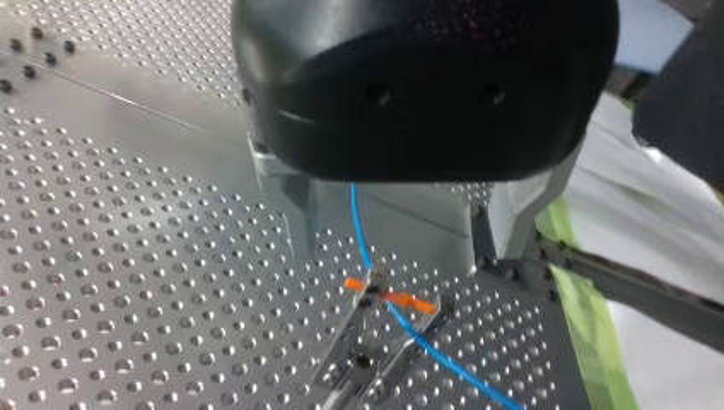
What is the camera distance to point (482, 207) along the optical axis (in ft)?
1.809

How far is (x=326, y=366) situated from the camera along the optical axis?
0.201 metres

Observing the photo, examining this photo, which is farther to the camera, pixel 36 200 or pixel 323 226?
pixel 323 226

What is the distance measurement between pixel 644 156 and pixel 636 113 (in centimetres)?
14.4

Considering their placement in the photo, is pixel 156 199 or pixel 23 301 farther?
pixel 156 199

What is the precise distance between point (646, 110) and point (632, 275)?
0.595m

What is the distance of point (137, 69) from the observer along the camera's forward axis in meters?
0.499

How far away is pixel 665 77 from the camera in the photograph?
101.4 centimetres

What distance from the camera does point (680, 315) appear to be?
1.869ft

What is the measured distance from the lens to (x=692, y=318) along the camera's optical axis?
57.4 cm

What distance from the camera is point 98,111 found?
43.3 centimetres

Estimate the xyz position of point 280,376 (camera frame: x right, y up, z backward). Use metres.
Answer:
(-0.054, -0.096, -0.320)

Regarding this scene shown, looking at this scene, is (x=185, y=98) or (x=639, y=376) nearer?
(x=639, y=376)

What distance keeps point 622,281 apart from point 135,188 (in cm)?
49.9

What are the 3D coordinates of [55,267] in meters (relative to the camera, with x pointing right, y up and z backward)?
(-0.189, -0.028, -0.315)

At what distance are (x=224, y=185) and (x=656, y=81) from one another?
948mm

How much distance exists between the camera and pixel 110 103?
0.447 metres

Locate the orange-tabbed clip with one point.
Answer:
(388, 299)
